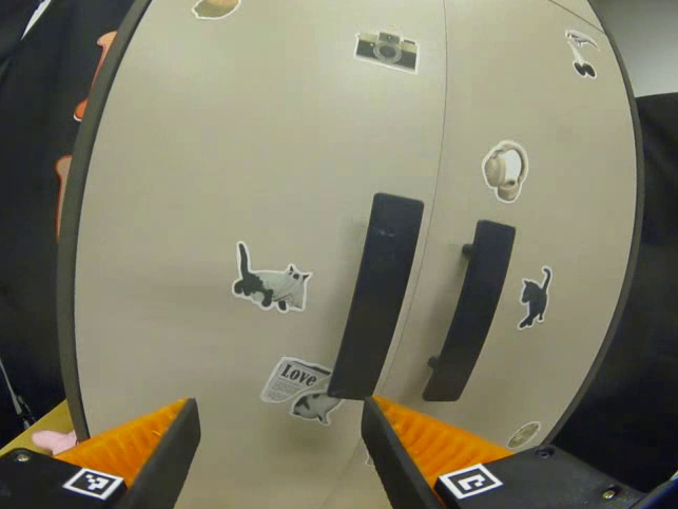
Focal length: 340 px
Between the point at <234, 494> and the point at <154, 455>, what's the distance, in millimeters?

roughly 225 millimeters

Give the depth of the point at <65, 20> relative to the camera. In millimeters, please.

Looks like 514 millimeters.

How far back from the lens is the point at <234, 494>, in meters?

Looks like 0.222 meters.

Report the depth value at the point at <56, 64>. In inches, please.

I'd say 21.1 inches.

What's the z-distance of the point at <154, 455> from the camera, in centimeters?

It's roughly 8.1 centimeters from the lens.

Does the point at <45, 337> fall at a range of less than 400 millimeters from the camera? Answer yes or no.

no

